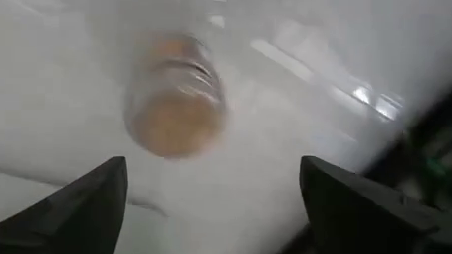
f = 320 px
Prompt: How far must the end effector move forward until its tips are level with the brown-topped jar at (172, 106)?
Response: 2.3 cm.

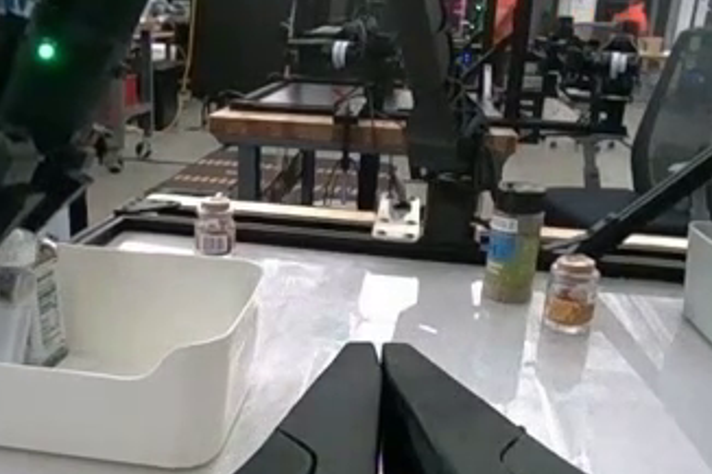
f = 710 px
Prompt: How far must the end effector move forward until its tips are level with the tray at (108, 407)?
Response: 22.5 cm.

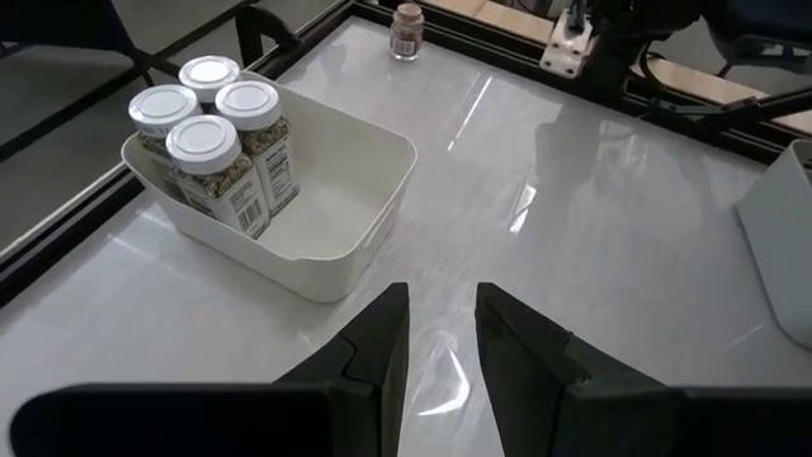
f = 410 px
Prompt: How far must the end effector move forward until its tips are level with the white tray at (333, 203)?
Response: 27.2 cm.

